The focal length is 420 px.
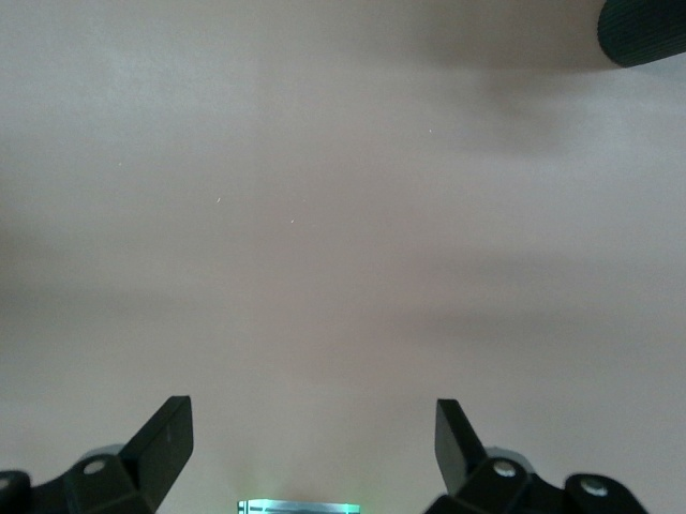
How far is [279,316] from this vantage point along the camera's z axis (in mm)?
581

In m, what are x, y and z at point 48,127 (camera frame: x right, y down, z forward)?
(-0.370, -0.163, 0.512)

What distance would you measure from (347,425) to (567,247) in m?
0.407

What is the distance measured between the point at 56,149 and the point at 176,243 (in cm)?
18.6

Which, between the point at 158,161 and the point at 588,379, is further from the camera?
the point at 588,379

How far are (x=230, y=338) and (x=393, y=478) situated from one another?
34.2 centimetres

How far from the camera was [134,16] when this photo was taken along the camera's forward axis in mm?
482

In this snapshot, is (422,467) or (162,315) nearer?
(162,315)

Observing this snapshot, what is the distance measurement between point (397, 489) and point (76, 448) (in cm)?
50.3

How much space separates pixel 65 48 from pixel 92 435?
0.540 metres

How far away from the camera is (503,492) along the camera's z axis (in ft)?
0.316

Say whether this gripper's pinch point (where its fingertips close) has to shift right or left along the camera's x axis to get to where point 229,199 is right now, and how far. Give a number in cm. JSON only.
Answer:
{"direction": "left", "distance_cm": 14.0}

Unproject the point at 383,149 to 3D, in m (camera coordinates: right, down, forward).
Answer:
(0.047, -0.139, 0.526)

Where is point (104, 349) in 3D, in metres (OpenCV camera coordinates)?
(-0.346, 0.130, 0.589)

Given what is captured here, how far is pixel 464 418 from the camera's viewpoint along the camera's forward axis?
131 mm

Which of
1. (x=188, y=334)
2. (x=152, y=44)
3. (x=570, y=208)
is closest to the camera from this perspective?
(x=152, y=44)

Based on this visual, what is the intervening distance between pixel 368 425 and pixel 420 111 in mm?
455

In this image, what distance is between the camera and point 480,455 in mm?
115

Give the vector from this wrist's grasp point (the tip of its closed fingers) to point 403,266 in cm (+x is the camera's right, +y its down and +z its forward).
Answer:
(8.9, -5.0, 40.1)

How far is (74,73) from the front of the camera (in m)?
0.497

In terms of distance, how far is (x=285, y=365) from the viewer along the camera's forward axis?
23.65 inches

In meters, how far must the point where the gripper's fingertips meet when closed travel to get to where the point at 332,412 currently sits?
0.490

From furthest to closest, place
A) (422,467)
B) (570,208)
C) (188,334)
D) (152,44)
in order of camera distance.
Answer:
(422,467)
(188,334)
(570,208)
(152,44)

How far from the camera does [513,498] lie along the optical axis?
9.4 cm

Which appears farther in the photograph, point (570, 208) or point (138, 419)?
point (138, 419)

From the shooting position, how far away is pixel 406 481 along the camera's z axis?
25.84 inches

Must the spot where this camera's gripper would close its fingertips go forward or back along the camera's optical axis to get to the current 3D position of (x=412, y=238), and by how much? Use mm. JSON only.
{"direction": "forward", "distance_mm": 392}
